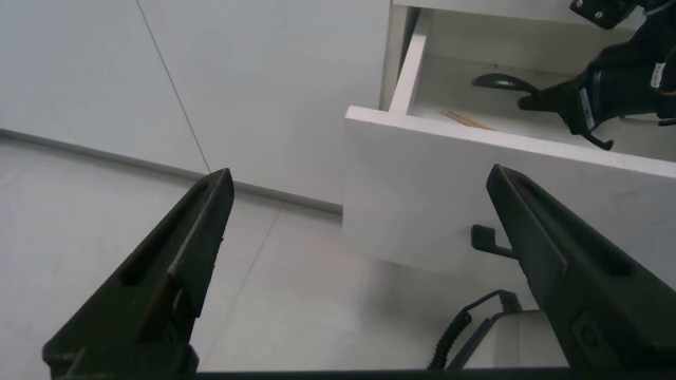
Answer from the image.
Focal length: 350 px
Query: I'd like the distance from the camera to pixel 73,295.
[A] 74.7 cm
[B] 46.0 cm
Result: [A] 74.7 cm
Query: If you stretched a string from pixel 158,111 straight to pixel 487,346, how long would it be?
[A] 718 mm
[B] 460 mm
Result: [A] 718 mm
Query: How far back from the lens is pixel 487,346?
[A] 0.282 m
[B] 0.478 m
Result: [B] 0.478 m
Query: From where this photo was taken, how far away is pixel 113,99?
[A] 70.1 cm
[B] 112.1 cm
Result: [A] 70.1 cm
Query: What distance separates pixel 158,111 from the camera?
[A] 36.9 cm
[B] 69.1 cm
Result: [B] 69.1 cm
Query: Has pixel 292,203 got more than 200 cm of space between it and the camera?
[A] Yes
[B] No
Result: [B] No
